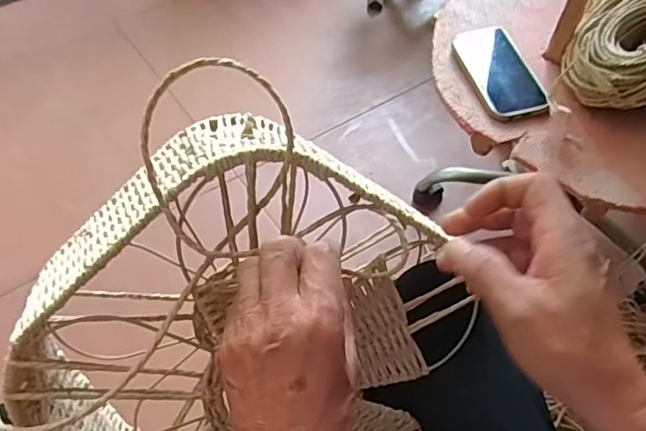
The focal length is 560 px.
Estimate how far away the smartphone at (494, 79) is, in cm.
75.2
